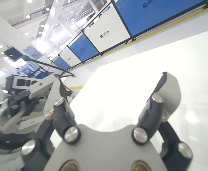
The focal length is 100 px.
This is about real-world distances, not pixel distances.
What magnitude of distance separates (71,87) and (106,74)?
94.39 inches

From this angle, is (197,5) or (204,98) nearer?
(204,98)

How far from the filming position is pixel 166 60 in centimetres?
32.9

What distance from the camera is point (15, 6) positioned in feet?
13.221

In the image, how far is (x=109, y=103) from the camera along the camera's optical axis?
0.395m

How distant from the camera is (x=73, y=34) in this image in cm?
558.6

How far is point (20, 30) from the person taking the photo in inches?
195.55

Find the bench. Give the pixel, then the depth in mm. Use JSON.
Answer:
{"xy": [139, 77], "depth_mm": 372}

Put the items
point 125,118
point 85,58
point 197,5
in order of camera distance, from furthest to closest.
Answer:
point 85,58 → point 197,5 → point 125,118

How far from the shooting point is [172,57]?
12.53 inches

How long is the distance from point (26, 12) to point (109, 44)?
18.089ft

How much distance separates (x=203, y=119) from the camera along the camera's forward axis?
0.180 metres

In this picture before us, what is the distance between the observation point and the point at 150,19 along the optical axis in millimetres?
1782

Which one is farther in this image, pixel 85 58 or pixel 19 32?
pixel 19 32

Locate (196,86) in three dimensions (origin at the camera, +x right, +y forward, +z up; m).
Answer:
(0.243, 0.218, -0.003)

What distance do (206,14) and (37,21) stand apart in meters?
7.300

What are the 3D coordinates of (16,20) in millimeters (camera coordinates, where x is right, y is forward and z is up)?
(-4758, 4713, 3544)

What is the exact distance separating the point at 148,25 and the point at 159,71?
226.0 cm
